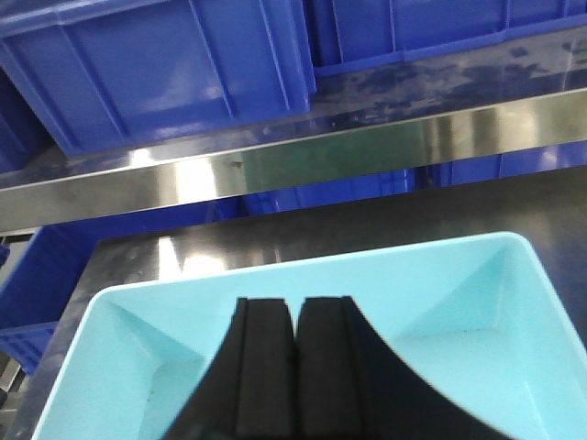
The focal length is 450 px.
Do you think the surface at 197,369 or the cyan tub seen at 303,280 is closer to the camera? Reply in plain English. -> Checking the surface at 197,369 against the cyan tub seen at 303,280, the one with less depth is the cyan tub seen at 303,280.
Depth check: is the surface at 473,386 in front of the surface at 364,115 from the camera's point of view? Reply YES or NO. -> YES
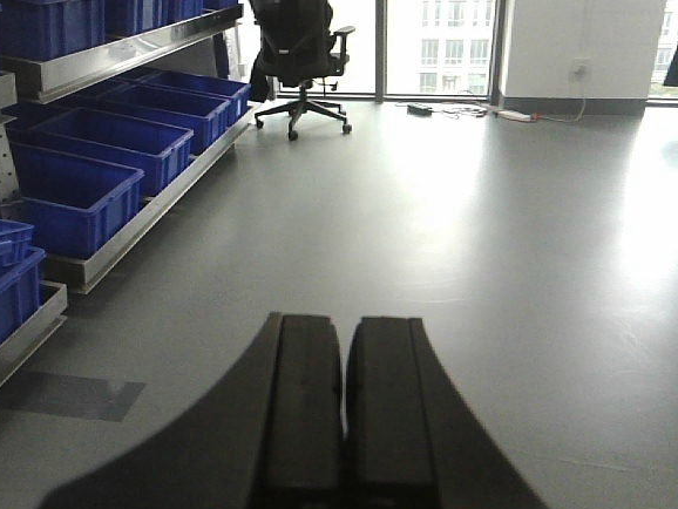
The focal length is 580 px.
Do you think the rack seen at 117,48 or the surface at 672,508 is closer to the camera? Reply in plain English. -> Checking the rack seen at 117,48 against the surface at 672,508, the one with less depth is the surface at 672,508.
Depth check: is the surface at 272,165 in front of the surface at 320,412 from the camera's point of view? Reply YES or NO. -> NO
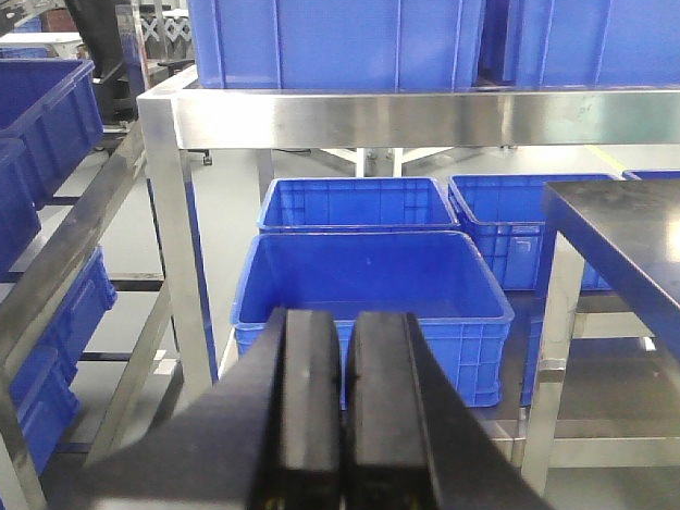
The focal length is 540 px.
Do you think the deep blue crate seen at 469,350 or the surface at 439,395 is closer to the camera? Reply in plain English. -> Checking the deep blue crate seen at 469,350 against the surface at 439,395, the one with less depth is the surface at 439,395.
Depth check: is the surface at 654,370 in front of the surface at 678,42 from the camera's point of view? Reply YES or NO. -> NO
